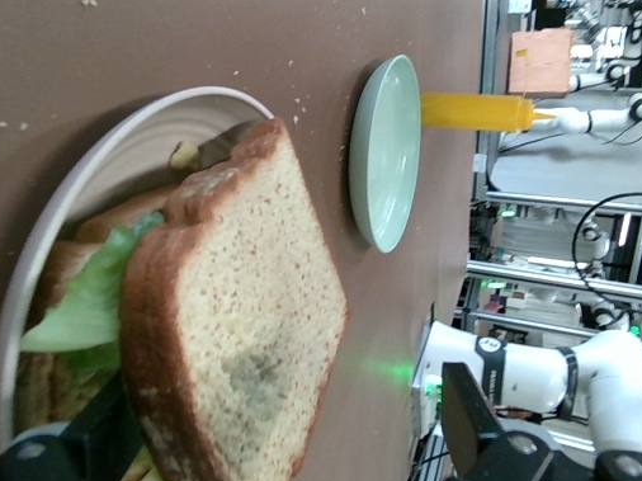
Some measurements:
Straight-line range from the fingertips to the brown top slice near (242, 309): 1.1 in.
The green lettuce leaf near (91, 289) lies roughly 2.8 in from the fingertips.
